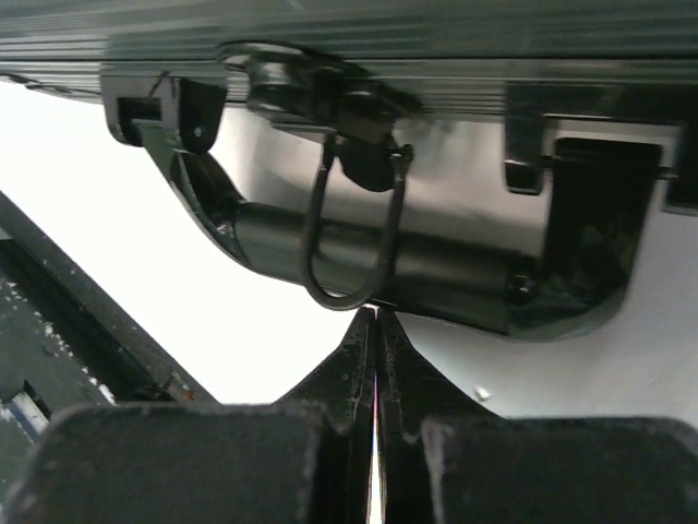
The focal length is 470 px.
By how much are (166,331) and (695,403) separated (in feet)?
0.639

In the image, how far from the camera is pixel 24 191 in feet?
0.881

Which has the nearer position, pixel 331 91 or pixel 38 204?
pixel 331 91

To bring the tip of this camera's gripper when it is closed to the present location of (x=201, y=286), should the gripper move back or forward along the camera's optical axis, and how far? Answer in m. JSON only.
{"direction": "forward", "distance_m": 0.050}

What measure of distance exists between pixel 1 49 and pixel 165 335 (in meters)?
0.119

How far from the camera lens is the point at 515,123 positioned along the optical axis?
8.1cm

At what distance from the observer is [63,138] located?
246 mm

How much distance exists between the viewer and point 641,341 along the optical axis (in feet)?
0.374

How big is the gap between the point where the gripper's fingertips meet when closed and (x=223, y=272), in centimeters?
7.4

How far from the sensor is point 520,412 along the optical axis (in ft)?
0.430

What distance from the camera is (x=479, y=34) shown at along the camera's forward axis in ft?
0.203

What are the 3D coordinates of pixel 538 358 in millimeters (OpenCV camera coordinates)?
(53, 27, 128)

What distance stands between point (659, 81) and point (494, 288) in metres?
0.057

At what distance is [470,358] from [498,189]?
50mm

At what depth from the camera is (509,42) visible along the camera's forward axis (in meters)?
0.062

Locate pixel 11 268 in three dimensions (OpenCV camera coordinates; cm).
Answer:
(-19.6, 0.4, 28.6)

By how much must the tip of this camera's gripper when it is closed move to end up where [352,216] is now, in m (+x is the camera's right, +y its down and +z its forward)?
(-0.008, -0.032, 0.008)

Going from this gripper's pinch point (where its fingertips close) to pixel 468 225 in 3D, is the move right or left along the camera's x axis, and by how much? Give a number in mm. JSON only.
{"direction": "right", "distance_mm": 26}

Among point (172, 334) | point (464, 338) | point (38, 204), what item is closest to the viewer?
point (464, 338)

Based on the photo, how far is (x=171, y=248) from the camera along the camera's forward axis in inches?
8.16

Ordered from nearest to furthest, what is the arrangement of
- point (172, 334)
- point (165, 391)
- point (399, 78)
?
point (399, 78), point (172, 334), point (165, 391)

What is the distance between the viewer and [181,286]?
20.6 cm

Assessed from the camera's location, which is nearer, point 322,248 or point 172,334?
point 322,248

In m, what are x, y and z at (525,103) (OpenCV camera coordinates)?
(0.030, -0.027, 0.079)

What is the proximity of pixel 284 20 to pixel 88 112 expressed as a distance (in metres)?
0.202

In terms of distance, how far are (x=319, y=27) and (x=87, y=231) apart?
0.687 feet

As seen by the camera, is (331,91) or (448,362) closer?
(331,91)
